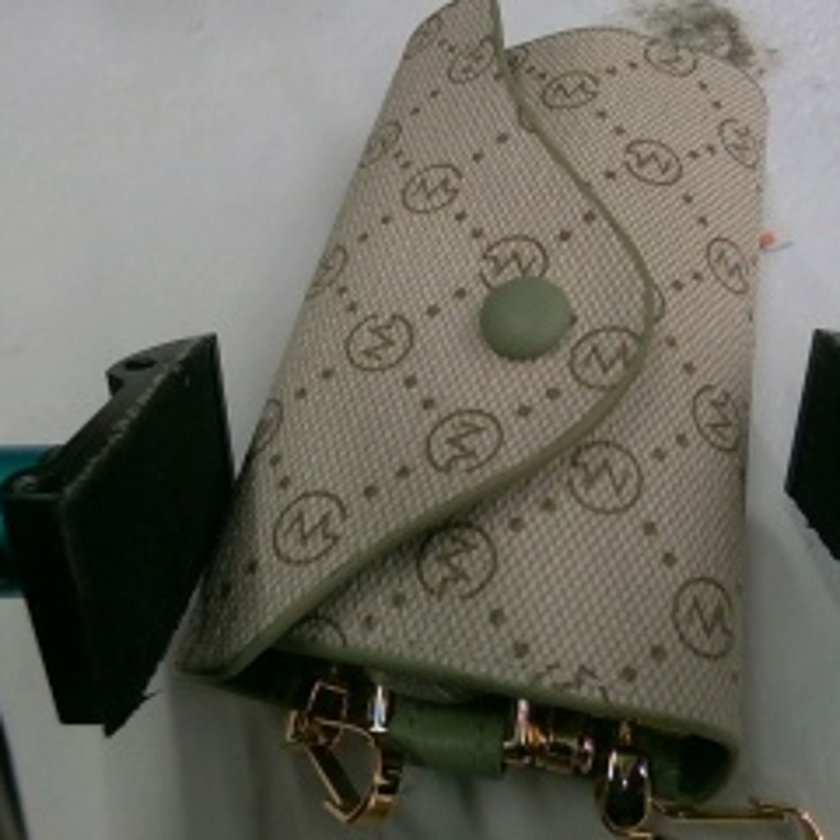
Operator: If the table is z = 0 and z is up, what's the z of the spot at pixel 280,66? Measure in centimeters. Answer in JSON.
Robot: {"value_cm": 0.0}
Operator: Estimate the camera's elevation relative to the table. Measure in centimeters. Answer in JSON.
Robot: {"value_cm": 10.3}
